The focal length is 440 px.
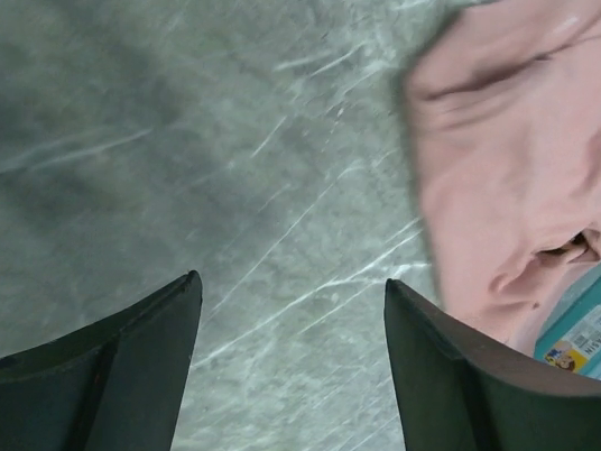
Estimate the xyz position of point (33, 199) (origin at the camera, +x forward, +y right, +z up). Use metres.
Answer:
(0.134, -0.081, 0.008)

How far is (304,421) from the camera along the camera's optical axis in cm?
34.0

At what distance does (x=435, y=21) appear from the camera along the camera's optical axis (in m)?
0.186

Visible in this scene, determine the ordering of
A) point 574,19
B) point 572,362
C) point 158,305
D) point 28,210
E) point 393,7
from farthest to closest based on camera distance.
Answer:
point 572,362 → point 574,19 → point 393,7 → point 28,210 → point 158,305

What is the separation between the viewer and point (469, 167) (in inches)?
9.86

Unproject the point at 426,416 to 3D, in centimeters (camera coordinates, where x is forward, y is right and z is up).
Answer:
(9.4, 2.8, -4.2)

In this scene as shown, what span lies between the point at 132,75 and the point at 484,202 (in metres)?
0.230

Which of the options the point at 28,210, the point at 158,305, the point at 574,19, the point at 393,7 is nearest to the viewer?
the point at 158,305

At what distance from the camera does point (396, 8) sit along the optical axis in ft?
0.560

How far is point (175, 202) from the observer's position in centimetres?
16.3

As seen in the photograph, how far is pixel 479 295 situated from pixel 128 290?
29.6cm

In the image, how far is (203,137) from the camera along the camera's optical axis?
0.507ft

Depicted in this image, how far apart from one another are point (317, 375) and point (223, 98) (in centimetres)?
22.0

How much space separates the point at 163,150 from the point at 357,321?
0.633ft

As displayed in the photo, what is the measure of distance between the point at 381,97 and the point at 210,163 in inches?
3.24

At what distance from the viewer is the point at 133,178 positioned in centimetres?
14.9

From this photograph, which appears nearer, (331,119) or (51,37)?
(51,37)

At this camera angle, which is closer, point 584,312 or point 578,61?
point 578,61

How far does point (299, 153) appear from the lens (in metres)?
0.185

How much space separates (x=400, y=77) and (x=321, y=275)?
0.110 metres

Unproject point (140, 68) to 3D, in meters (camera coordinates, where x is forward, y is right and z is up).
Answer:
(0.131, -0.047, 0.046)

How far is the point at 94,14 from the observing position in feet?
0.383

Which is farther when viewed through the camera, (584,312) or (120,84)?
(584,312)
